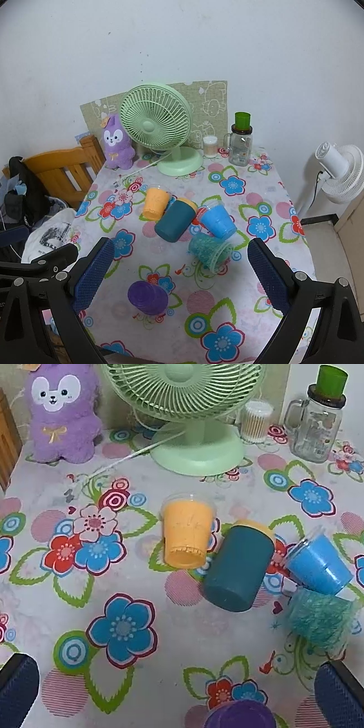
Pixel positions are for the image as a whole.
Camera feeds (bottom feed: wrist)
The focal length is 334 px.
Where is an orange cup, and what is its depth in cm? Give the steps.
Pixel: (186, 533)
Endpoints: (184, 569), (188, 498)
Apparent size = √((188 − 184)² + (569 − 498)²) = 71 px
Actual size ≈ 9.2 cm
Distance from the camera = focal length × actual size ÷ apparent size = 334 × 9.2 ÷ 71 = 43.3 cm
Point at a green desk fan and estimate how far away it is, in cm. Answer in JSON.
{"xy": [182, 368], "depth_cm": 35.7}
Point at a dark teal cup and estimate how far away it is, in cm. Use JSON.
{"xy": [239, 571], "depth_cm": 38.5}
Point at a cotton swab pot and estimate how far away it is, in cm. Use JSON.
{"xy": [255, 420], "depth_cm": 57.8}
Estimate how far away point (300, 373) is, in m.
0.572
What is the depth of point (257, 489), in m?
0.540
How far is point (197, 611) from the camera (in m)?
0.411
